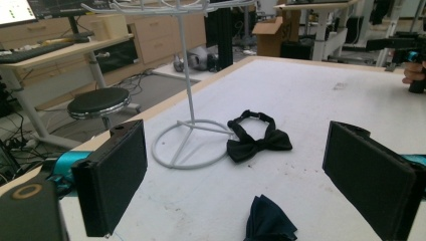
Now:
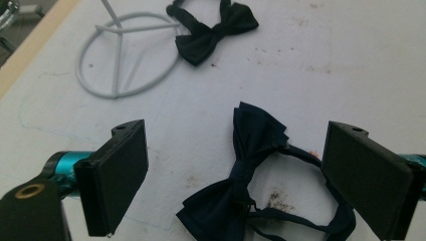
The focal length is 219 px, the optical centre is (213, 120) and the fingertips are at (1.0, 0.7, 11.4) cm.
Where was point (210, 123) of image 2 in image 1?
[233, 206]
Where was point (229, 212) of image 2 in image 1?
out of view
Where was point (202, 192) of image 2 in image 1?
out of view
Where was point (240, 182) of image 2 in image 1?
out of view
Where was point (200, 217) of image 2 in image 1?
out of view
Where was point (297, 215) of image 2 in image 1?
out of view
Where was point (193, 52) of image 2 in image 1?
[237, 153]
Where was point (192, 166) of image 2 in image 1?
[208, 234]
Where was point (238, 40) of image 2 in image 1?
[274, 154]
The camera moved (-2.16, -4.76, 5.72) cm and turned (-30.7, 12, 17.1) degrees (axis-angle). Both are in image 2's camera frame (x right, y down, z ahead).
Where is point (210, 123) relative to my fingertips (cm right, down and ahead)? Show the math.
Match in image 1: (233, 206)
Lens distortion: small
Corrected for the turn = (233, 206) rotated by (30.7, -12, -17.1) degrees = (193, 83)
Parallax in y = 83 - 123 = -40 px
Pixels from centre = 83 - 120 = -37 px
Depth = (focal length * move down - pixels from centre * move ahead) / parallax = (219 * (-4.76) - (-37) * 5.72) / (-40) = (-1042.44 - (-211.64)) / (-40) = -830.8 / (-40) = 20.8 cm
Right of the camera = (x - centre x) * depth / focal length = (210 - 213) * 20.8 / 219 = -0.3 cm
Down from the camera = (y - centre y) * depth / focal length = (123 - 120) * 20.8 / 219 = 0.3 cm
Offset = (right, down, depth) - fingertips = (-0.3, 0.3, 20.8) - (1.0, 0.7, 11.4) = (-1.3, -0.4, 9.4) cm
If I closed now, would that point be between the fingertips? no
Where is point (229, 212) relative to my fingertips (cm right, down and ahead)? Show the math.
Match in image 1: out of view, so can't triangulate
Estimated depth ~ 16.6 cm
Right of the camera = (x - centre x) * depth / focal length = (229 - 213) * 16.6 / 219 = 1.2 cm
Down from the camera = (y - centre y) * depth / focal length = (212 - 120) * 16.6 / 219 = 7.0 cm
Offset = (right, down, depth) - fingertips = (1.2, 7.0, 16.6) - (1.0, 0.7, 11.4) = (0.2, 6.3, 5.2) cm
If I closed now, would that point be between the fingertips? no
